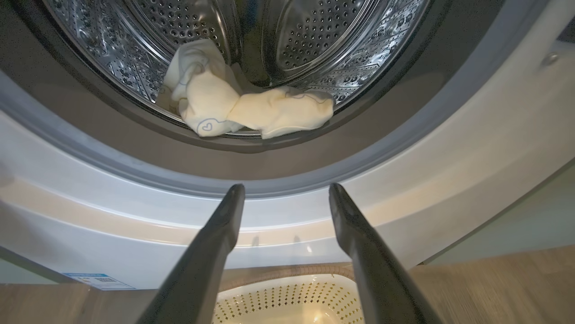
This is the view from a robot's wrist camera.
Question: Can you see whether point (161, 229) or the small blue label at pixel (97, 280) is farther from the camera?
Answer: It's the small blue label at pixel (97, 280).

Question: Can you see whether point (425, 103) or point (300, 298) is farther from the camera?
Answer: It's point (300, 298).

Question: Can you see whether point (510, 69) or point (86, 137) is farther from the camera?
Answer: It's point (86, 137).

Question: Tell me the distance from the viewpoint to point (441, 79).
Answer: I'd estimate 132 mm.

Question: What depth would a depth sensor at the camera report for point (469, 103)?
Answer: I'd say 148 mm.

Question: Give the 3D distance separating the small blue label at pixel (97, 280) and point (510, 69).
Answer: Best guess: 533 mm.

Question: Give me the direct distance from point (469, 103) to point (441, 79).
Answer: Around 37 mm, point to point.

